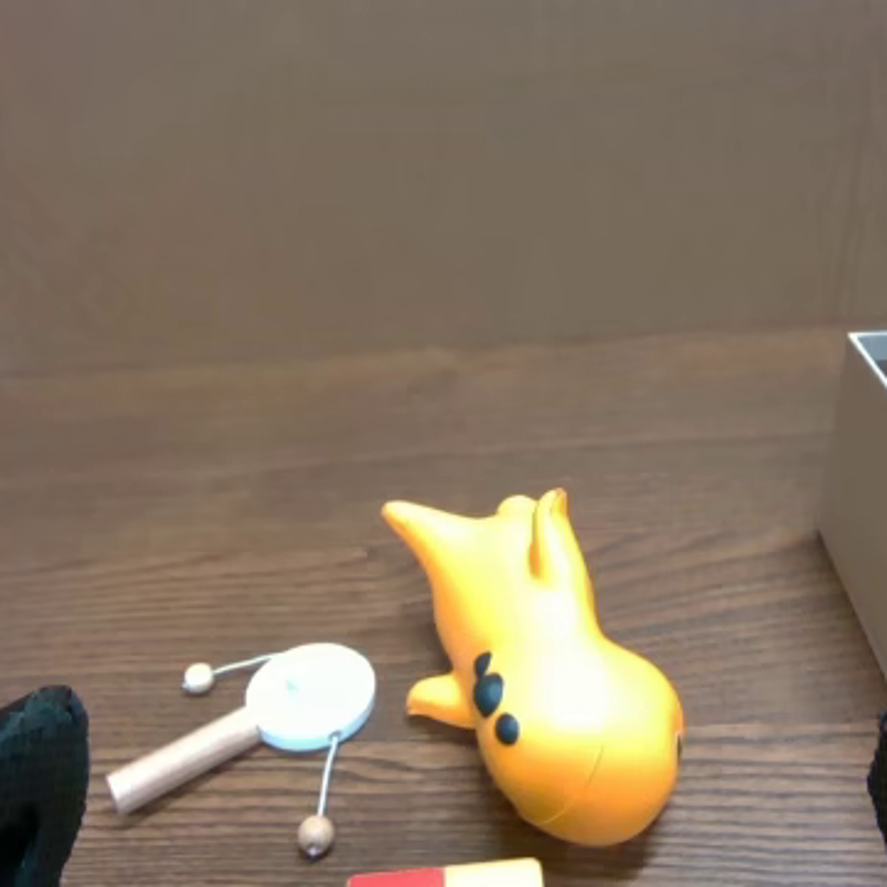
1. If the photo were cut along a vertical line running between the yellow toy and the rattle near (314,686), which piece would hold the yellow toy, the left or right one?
right
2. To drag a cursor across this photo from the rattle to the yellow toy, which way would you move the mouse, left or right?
right
